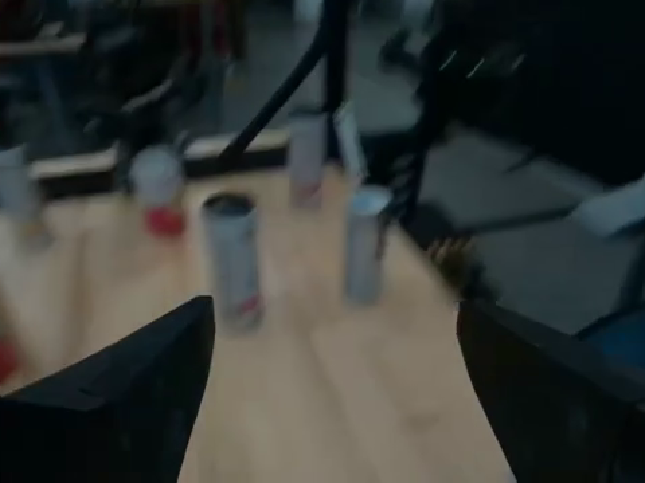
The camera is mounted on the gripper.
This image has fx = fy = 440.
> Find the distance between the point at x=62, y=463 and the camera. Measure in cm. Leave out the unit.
4.8
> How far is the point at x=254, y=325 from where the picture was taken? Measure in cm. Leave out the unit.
50.9
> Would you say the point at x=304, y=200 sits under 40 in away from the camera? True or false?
True.
